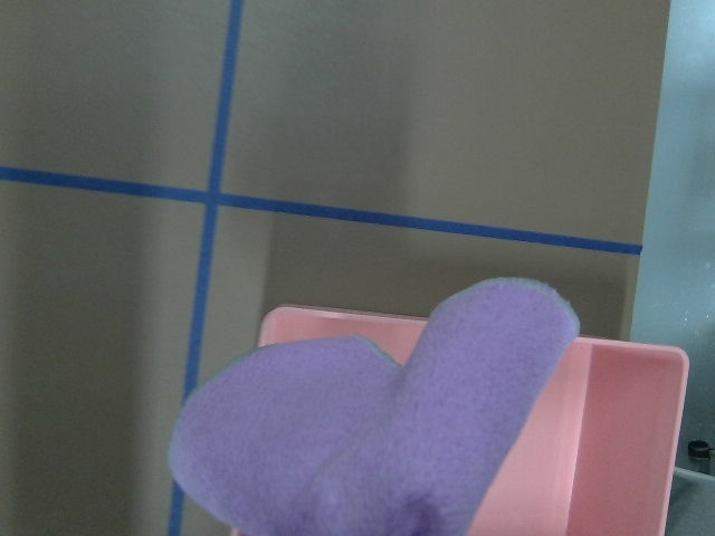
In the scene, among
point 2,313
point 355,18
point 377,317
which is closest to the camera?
point 377,317

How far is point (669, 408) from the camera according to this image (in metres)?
0.397

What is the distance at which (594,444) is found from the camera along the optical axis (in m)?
0.467

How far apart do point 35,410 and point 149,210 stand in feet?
0.580

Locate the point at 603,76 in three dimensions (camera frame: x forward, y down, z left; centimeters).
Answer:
(47.7, -17.6, -22.7)

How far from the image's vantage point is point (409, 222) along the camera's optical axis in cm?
44.7

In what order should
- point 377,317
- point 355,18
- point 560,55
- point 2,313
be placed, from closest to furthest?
point 377,317
point 2,313
point 355,18
point 560,55

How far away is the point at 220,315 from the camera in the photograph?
42.0 cm

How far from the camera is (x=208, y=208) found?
41.5 cm

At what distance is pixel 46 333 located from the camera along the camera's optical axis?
1.300 feet

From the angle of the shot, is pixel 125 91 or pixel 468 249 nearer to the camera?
pixel 125 91

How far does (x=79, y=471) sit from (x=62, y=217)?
0.655 ft

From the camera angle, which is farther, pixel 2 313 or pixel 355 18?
pixel 355 18

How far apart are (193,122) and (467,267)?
0.260m

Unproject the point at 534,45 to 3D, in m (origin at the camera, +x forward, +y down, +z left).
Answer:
(0.463, -0.199, -0.158)

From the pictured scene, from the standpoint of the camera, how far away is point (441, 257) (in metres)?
0.454

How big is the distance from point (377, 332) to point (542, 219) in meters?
0.183

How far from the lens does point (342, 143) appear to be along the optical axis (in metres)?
0.433

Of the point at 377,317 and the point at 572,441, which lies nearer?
the point at 377,317

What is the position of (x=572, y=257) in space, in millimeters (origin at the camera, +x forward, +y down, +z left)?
(478, -8, -198)

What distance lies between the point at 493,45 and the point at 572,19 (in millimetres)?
83

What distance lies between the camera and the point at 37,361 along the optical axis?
39.6 cm

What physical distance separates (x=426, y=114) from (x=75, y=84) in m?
0.279
